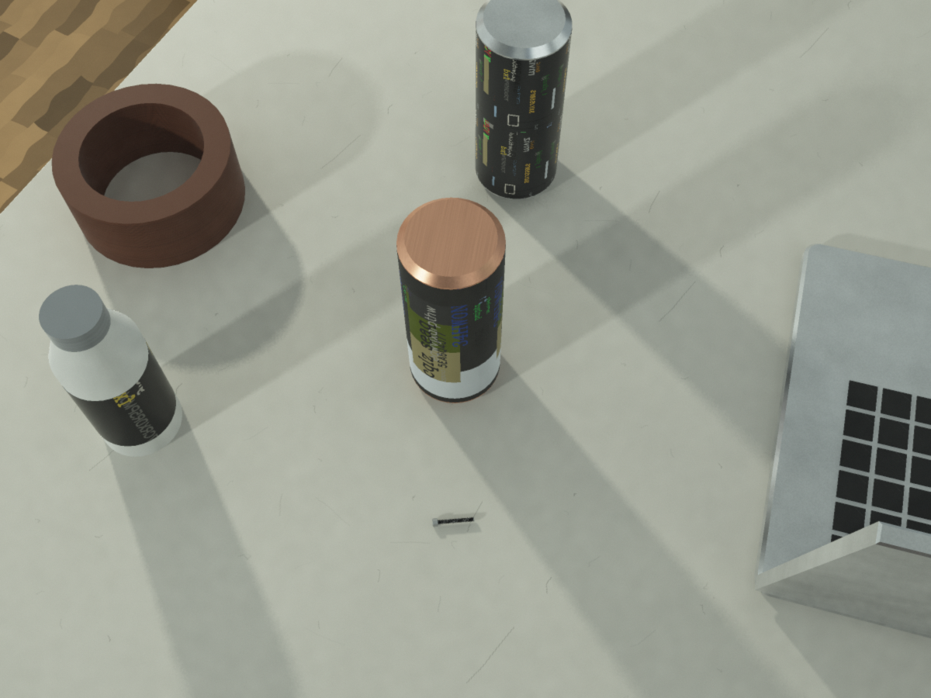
Input: What is the Euclidean distance between the bolt at (447, 521) and the can at (520, 94)?
Output: around 0.241 m
Input: Does pixel (39, 156) or the can at (520, 94) sit farther from the camera?
Output: pixel (39, 156)
Input: Depth of the bolt at (447, 521) from the viewer?
Output: around 0.578 m
Input: distance from camera to pixel (668, 651)?
Output: around 0.547 m
Input: How much distance separates the camera from pixel (224, 381)?
Output: around 0.623 m
Input: Depth estimate for pixel (877, 264), please.
Output: around 0.645 m
Input: depth of pixel (290, 340) relative to pixel (423, 323), how much more
Output: around 0.099 m
Input: Give an estimate of the distance between pixel (792, 379) and pixel (668, 651).
Output: around 0.173 m
